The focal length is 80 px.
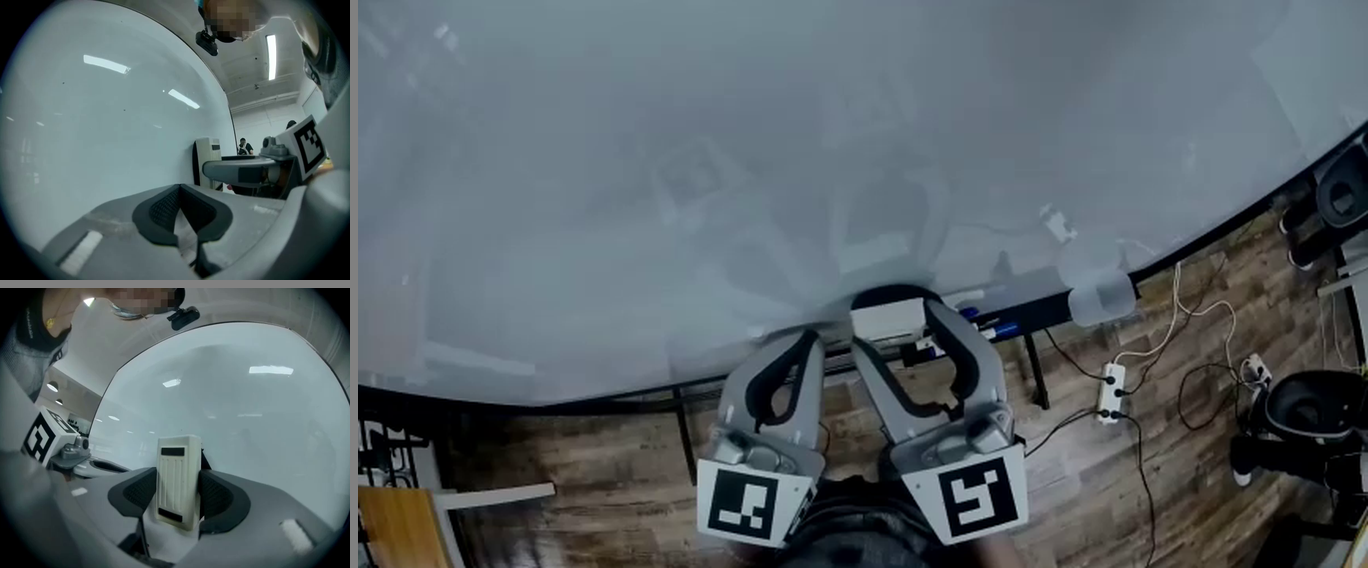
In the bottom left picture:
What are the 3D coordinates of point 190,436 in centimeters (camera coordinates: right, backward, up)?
(1.7, -8.9, -0.9)

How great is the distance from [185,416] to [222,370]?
0.124 metres

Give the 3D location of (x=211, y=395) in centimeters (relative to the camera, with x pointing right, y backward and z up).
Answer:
(6.3, -13.6, 5.7)

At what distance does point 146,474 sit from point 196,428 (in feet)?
0.313

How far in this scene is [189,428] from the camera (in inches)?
5.43

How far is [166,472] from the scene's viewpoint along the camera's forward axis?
0.089 metres

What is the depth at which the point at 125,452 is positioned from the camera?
198 mm

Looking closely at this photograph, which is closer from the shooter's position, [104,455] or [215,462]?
[215,462]

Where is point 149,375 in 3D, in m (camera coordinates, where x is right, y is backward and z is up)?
(-0.089, -0.259, 0.180)

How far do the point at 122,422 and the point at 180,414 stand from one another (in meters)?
0.200

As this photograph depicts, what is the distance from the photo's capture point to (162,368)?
0.234 meters

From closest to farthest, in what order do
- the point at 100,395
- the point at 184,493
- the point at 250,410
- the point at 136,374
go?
the point at 184,493
the point at 250,410
the point at 136,374
the point at 100,395

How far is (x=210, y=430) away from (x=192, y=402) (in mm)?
61

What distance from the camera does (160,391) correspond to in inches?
7.95

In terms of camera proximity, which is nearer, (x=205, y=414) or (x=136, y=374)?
(x=205, y=414)

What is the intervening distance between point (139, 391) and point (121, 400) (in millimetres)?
108

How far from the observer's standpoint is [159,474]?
0.093 meters

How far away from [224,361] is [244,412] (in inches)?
5.13

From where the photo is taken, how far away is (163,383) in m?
0.208

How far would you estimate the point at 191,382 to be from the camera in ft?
0.541

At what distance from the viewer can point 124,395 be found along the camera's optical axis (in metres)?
0.303

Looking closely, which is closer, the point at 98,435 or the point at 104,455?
the point at 104,455

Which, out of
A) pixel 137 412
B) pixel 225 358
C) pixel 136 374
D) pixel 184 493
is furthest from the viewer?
pixel 136 374
